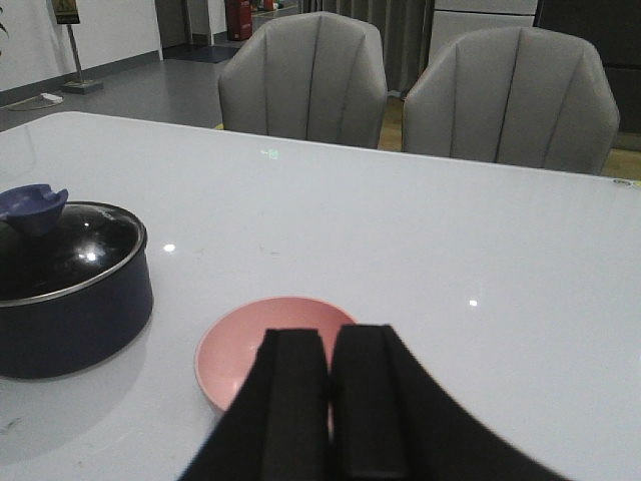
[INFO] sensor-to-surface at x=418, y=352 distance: 18.2 in
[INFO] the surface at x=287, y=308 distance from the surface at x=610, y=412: 11.0 in
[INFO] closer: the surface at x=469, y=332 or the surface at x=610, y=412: the surface at x=610, y=412
